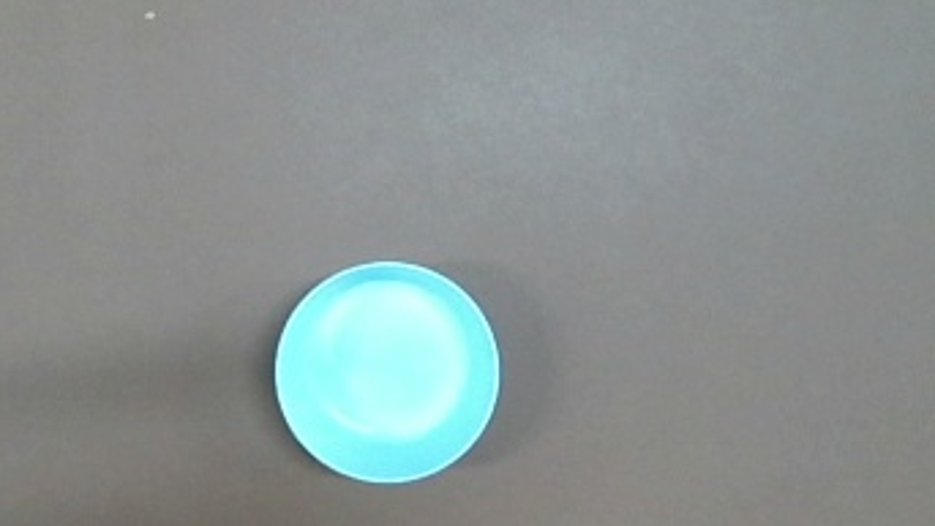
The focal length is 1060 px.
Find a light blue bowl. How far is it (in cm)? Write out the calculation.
Position in the image: (385, 363)
Edges: (276, 373), (497, 373)
Size in the image = 497 - 276 = 221 px
True size ~ 12.3 cm
Depth = focal length * true size / size in the image = 1060 * 12.3 / 221 = 59.0 cm
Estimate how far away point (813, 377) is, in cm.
60.2
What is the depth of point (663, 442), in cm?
61.2
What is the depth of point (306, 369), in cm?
60.0
